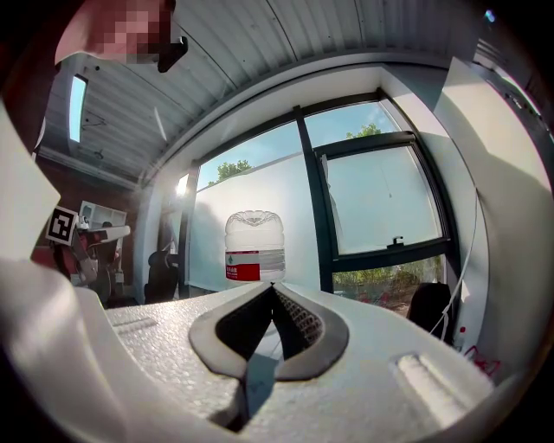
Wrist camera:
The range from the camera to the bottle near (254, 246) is 42.8 cm.
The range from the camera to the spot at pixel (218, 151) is 160.7 cm.
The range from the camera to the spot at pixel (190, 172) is 176.7 cm.
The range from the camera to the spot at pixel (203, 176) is 171.2 cm.
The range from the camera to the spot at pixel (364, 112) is 91.5 cm.
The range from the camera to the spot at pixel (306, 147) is 97.9 cm.
